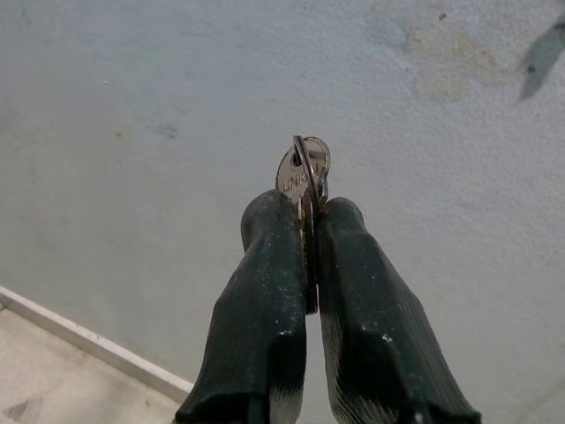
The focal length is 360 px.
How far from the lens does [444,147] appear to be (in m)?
0.277

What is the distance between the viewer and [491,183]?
277 mm

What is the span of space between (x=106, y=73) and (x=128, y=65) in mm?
34

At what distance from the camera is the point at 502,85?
0.242 metres

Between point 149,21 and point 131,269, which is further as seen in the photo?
point 131,269

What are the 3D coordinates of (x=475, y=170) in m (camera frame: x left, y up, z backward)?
(-0.152, 0.031, -0.276)

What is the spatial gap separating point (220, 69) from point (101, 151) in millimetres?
210

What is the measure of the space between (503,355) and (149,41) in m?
0.460

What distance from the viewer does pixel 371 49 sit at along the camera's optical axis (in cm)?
26.2

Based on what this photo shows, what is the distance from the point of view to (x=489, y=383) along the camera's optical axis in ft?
1.253

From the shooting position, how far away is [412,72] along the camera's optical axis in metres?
0.259

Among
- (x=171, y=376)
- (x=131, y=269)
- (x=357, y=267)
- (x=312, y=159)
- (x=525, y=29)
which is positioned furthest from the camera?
(x=171, y=376)

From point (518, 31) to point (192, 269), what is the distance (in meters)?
0.423

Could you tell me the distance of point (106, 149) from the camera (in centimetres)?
42.8

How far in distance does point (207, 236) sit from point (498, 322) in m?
0.323

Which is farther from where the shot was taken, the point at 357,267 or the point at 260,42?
the point at 260,42

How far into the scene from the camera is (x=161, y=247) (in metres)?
0.485

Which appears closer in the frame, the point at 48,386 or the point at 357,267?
the point at 357,267

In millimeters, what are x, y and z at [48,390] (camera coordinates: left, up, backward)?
(492, -386, -757)

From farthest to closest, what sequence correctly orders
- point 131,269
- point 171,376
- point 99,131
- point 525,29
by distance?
1. point 171,376
2. point 131,269
3. point 99,131
4. point 525,29

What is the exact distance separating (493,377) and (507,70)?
313 millimetres

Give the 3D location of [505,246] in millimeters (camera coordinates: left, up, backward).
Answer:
(-190, -32, -299)

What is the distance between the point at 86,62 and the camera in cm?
37.0
